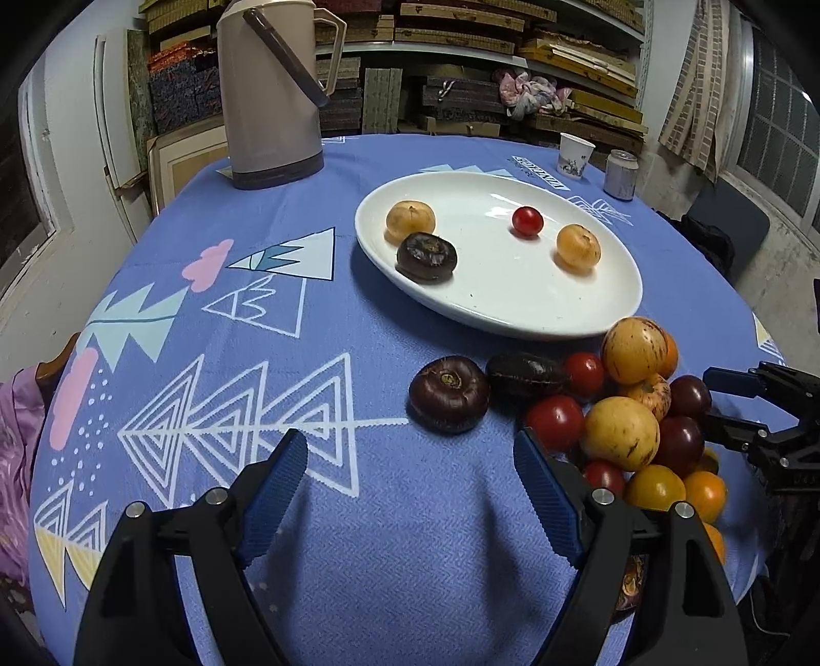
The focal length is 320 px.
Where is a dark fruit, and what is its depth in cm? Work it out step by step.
Pixel: (449, 393)
Edge pixels: (417, 372), (482, 416)
Size in pixels = sqrt((482 - 417)**2 + (416 - 372)**2) = 78 px
Real size ~ 4.1 cm
Distance from the camera = focal length * real size / size in pixels = 320 * 4.1 / 78 = 16.8 cm
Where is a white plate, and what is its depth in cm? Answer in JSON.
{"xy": [511, 307], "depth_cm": 21.8}
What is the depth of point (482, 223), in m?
0.298
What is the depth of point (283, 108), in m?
0.313
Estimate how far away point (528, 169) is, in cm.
48.3
